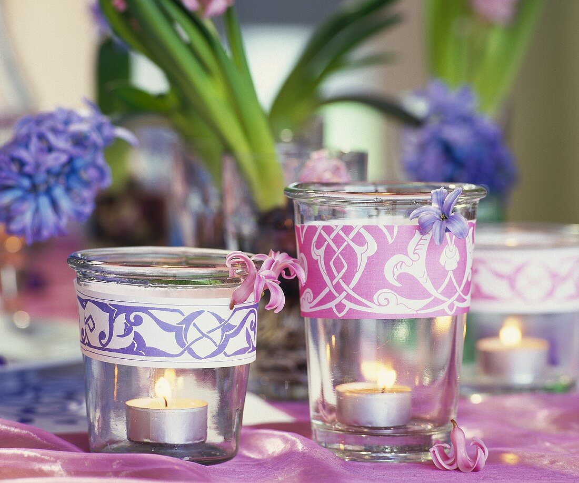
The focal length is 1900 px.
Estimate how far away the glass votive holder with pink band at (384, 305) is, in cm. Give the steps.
Edge pixels: (384, 184), (384, 461)
True size ~ 13.3 cm
Size in the image = 461 - 184 = 277 px
Depth = focal length * true size / size in the image = 1900 * 13.3 / 277 = 91.2 cm
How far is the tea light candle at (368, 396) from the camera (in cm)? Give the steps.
Edge pixels: (336, 396), (412, 396)
True size ~ 3.6 cm
Size in the image = 412 - 336 = 76 px
Depth = focal length * true size / size in the image = 1900 * 3.6 / 76 = 90.0 cm
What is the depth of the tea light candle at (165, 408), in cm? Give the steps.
Edge pixels: (125, 410), (207, 410)
True size ~ 3.9 cm
Size in the image = 207 - 125 = 82 px
Depth = focal length * true size / size in the image = 1900 * 3.9 / 82 = 90.4 cm
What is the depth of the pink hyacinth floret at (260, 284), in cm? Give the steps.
Edge pixels: (229, 275), (305, 275)
True size ~ 3.6 cm
Size in the image = 305 - 229 = 76 px
Depth = focal length * true size / size in the image = 1900 * 3.6 / 76 = 90.0 cm
